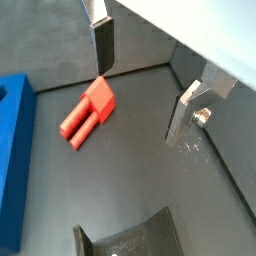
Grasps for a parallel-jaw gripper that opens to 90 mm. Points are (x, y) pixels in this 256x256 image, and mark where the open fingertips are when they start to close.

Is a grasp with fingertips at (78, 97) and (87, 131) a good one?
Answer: Yes

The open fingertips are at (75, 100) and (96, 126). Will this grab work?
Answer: Yes

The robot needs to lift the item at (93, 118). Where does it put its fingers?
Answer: [[76, 101], [107, 119]]

